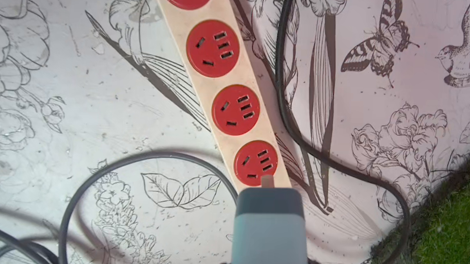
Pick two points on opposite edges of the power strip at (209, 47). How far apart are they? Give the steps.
Actual size ≈ 4.4 cm
Edges: (181, 58), (241, 36)
Size in pixels = √((241 - 181)² + (58 - 36)²) = 64 px
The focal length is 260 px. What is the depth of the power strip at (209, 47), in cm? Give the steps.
Distance from the camera = focal length × actual size / size in pixels = 260 × 4.4 / 64 = 17.9 cm
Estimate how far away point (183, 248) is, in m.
0.245
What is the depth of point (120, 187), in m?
0.216
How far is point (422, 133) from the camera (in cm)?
31.0
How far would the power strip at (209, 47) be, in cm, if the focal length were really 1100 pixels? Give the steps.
Distance from the camera = focal length × actual size / size in pixels = 1100 × 4.4 / 64 = 75.6 cm
